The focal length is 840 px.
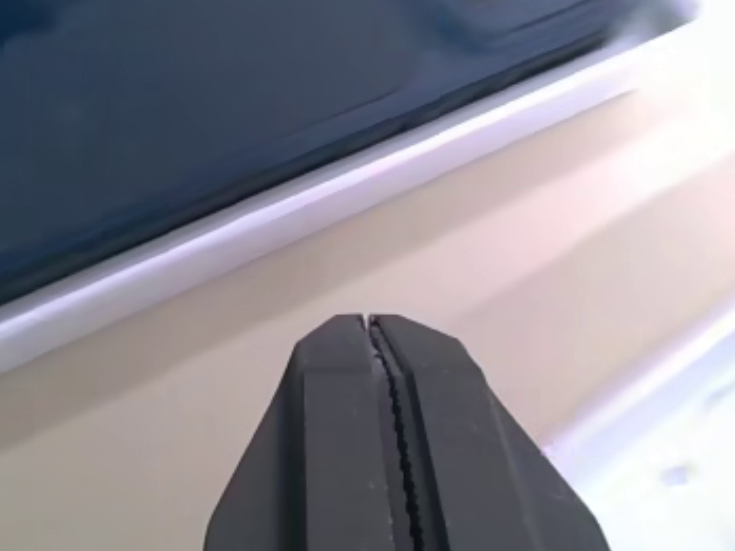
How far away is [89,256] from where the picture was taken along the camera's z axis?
0.381ft

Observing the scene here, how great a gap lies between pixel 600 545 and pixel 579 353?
9.1 cm

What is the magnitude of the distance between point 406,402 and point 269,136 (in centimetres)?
6.9

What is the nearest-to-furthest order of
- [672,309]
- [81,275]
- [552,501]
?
[552,501] → [81,275] → [672,309]

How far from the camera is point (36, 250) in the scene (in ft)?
0.37

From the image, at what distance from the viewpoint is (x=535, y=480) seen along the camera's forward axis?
7.0 cm

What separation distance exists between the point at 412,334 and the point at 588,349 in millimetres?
77

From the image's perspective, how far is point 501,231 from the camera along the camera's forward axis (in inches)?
6.13

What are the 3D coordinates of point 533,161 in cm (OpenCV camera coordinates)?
(3.1, -2.1, 16.1)

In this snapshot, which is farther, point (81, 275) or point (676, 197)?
point (676, 197)

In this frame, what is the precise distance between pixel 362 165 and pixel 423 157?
1.2 centimetres

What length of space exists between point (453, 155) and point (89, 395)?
2.95 inches

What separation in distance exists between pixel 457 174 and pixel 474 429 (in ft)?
0.28

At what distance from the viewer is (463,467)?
68 mm

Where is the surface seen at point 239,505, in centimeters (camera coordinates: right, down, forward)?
(-1.1, 2.0, 7.0)

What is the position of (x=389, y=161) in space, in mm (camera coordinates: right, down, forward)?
(4, -19, 144)

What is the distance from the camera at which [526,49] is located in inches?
6.19

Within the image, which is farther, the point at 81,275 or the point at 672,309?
the point at 672,309

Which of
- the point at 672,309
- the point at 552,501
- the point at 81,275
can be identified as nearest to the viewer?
the point at 552,501

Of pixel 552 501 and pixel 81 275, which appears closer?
pixel 552 501

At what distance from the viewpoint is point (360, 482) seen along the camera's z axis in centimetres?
6.6

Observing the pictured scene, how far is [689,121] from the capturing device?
0.579ft

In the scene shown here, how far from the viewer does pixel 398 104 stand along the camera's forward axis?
0.14 m
